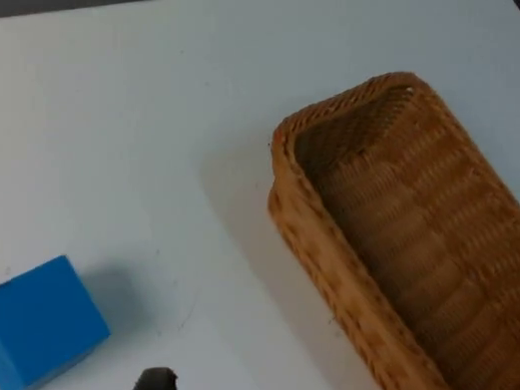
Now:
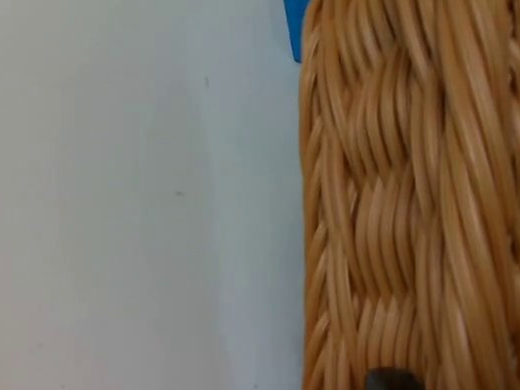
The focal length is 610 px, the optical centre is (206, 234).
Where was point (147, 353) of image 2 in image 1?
out of view
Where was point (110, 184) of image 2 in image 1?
out of view
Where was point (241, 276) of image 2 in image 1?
out of view
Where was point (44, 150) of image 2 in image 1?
out of view
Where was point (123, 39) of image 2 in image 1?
out of view
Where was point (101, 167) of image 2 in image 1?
out of view
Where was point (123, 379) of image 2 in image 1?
out of view
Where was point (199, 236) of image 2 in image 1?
out of view
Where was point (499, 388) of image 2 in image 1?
on the gripper
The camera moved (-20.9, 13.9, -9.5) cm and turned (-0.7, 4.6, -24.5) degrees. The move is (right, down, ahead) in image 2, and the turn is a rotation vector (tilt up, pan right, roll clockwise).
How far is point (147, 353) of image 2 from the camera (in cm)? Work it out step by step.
In image 1: out of view, so can't triangulate
Depth by eye ≈ 30.6 cm
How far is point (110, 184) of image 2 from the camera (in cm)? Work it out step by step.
In image 1: out of view, so can't triangulate
Depth by eye ≈ 31.2 cm
